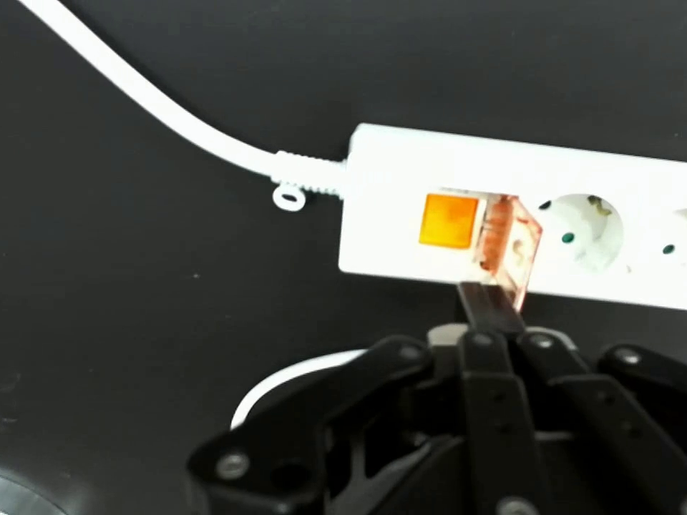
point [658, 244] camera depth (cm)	20.0
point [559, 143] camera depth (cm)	21.0
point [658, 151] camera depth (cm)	20.8
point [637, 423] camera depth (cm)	8.6
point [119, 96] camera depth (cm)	22.0
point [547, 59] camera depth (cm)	19.6
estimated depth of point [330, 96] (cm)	21.1
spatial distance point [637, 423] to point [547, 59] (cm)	15.4
